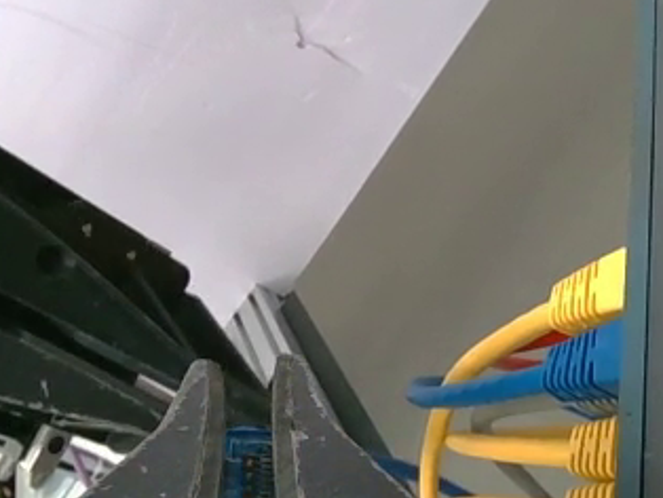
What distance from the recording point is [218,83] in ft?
2.782

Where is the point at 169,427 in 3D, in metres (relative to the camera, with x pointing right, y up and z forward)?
(-0.021, -0.023, 0.106)

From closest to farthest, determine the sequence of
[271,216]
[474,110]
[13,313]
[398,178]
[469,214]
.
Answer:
[13,313], [469,214], [474,110], [398,178], [271,216]

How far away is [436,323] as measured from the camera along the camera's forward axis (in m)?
0.671

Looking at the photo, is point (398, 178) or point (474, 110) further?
point (398, 178)

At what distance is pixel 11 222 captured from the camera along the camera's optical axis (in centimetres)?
19.6

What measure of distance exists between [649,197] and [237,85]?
2.430ft

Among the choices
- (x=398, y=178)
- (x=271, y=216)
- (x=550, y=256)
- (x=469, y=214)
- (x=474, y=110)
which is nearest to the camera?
(x=550, y=256)

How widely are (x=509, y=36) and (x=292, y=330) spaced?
0.354m

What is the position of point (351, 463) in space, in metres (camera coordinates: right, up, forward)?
(0.002, -0.025, 0.095)

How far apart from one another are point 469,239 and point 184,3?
0.366 metres

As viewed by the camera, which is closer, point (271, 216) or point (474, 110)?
point (474, 110)

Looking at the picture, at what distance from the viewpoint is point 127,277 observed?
0.770 feet

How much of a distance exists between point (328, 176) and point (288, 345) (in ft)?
0.670

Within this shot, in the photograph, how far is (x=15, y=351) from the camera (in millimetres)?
196

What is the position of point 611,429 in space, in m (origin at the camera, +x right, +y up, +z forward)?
(0.054, -0.035, 0.163)

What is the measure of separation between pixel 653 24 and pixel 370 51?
734 millimetres

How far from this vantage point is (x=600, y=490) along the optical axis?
15.8 cm

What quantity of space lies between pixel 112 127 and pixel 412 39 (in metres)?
0.329

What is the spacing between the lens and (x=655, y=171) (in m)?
0.149

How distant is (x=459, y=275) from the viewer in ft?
2.215

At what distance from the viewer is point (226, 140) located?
0.876 m

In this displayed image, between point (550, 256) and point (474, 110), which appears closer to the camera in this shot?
point (550, 256)
